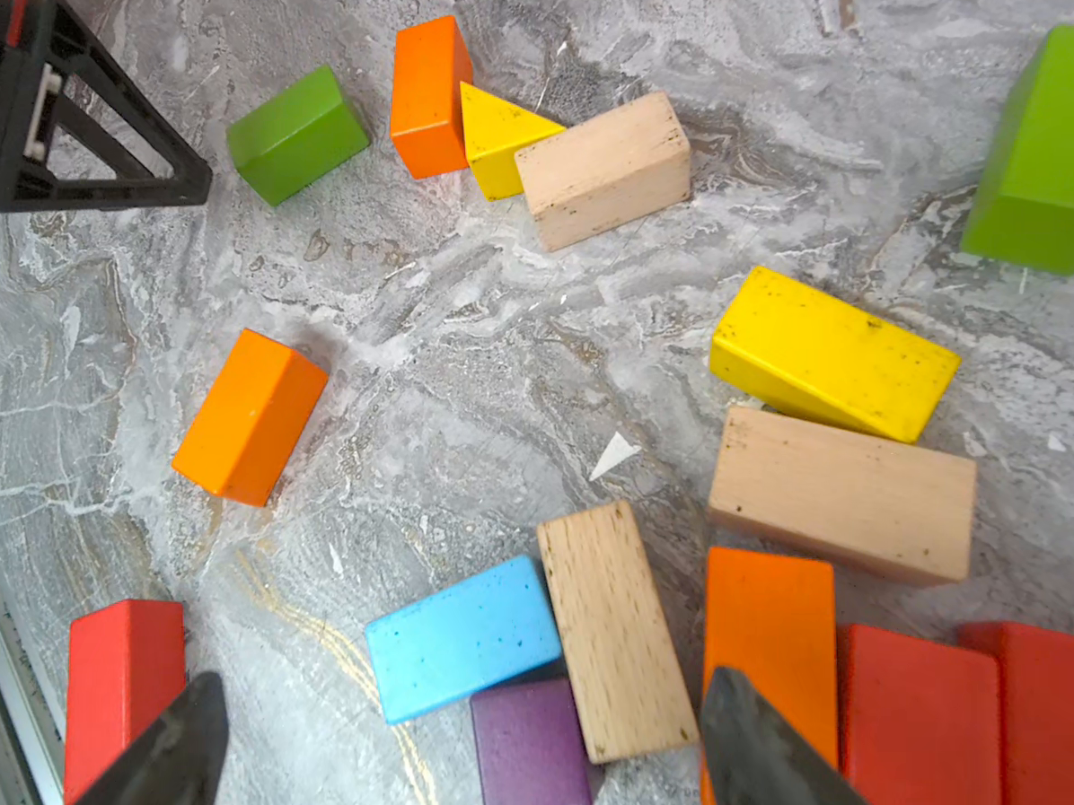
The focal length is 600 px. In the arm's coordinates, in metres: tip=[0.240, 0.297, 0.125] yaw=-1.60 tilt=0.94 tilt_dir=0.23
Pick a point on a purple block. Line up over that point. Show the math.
Purple block: at (530, 750)
Going straight down, the gripper lands at: (569, 687)
Offset right in the image ≈ -0.012 m
Offset up in the image ≈ -0.014 m
Image right, in the arm's axes = (cos(yaw), sin(yaw)) = (cos(-1.60), sin(-1.60)) = (-0.029, -1.000)
Image up, in the arm's axes = (-sin(yaw), cos(yaw)) = (1.000, -0.029)
Move = offset right × image right + offset up × image up = -0.012 × (-0.029, -1.000) + (-0.014) × (1.000, -0.029) = (-0.014, 0.012) m
New position = tip + move = (0.240, 0.297) + (-0.014, 0.012) = (0.226, 0.309) m
Length of the move = √((-0.014)² + 0.012²) = 0.018 m
Lined up already (within 0.02 m)? 0.018 < 0.02, so yes
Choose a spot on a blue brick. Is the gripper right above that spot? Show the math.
Blue brick: at (462, 637)
Going straight down, the gripper lands at: (569, 687)
Offset right in the image ≈ -0.030 m
Offset up in the image ≈ 0.012 m
Image right, in the arm's axes = (cos(yaw), sin(yaw)) = (cos(-1.60), sin(-1.60)) = (-0.029, -1.000)
Image up, in the arm's axes = (-sin(yaw), cos(yaw)) = (1.000, -0.029)
Move = offset right × image right + offset up × image up = -0.030 × (-0.029, -1.000) + 0.012 × (1.000, -0.029) = (0.013, 0.030) m
New position = tip + move = (0.240, 0.297) + (0.013, 0.030) = (0.253, 0.327) m
Length of the move = √(0.013² + 0.030²) = 0.033 m
Lined up (within 0.02 m)? 0.033 ≥ 0.02, so no
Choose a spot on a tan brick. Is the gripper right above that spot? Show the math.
Tan brick: at (617, 635)
Going straight down, the gripper lands at: (569, 687)
Offset right in the image ≈ 0.015 m
Offset up in the image ≈ 0.012 m
Image right, in the arm's axes = (cos(yaw), sin(yaw)) = (cos(-1.60), sin(-1.60)) = (-0.029, -1.000)
Image up, in the arm's axes = (-sin(yaw), cos(yaw)) = (1.000, -0.029)
Move = offset right × image right + offset up × image up = 0.015 × (-0.029, -1.000) + 0.012 × (1.000, -0.029) = (0.012, -0.015) m
New position = tip + move = (0.240, 0.297) + (0.012, -0.015) = (0.252, 0.282) m
Length of the move = √(0.012² + (-0.015)²) = 0.019 m
Lined up (within 0.02 m)? 0.019 < 0.02, so yes
